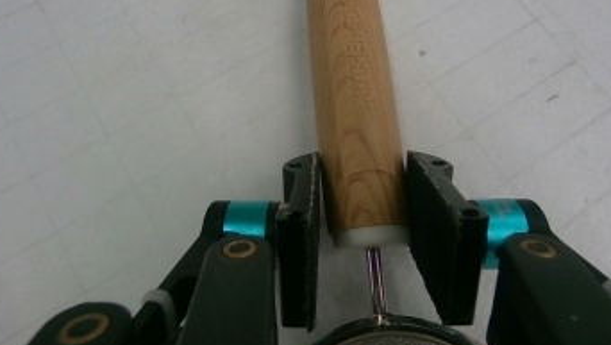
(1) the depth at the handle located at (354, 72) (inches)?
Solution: 3.8 inches
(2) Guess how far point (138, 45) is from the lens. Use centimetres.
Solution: 13.3 centimetres
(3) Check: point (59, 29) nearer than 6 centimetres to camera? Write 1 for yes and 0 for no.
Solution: 0
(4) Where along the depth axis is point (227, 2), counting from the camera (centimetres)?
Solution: 13.8 centimetres
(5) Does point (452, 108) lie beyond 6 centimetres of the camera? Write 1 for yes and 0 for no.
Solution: 1
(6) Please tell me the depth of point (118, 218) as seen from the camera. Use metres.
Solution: 0.116 metres
